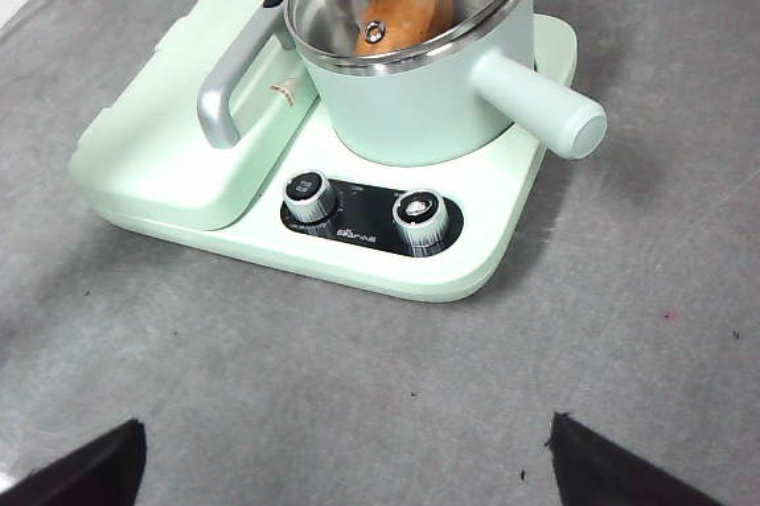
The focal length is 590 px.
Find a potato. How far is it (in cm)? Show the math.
Position in the image: (406, 13)
Endpoints: (360, 17), (452, 17)
Size in the image = 452 − 360 = 92 px
Actual size ≈ 6.2 cm
Distance = focal length × actual size / size in the image = 590 × 6.2 / 92 = 39.8 cm
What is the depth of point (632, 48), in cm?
50.2
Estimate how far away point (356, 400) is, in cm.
39.6
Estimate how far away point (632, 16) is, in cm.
52.3
